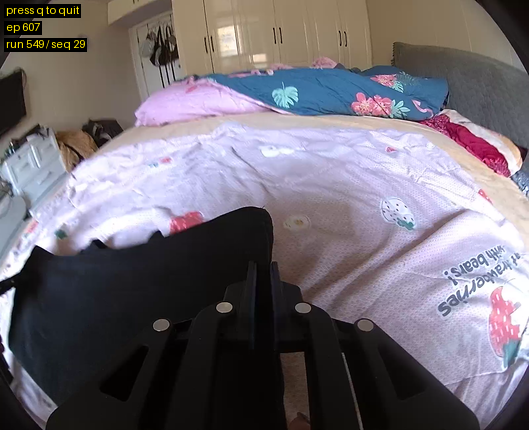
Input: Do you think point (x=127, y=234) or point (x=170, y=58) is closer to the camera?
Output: Point (x=127, y=234)
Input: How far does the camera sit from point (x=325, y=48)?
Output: Around 170 centimetres
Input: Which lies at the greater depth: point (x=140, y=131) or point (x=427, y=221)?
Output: Point (x=140, y=131)
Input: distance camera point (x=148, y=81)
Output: Around 229 centimetres
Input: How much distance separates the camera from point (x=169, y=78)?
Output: Around 234 centimetres
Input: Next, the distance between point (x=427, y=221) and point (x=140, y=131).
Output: Around 129 centimetres
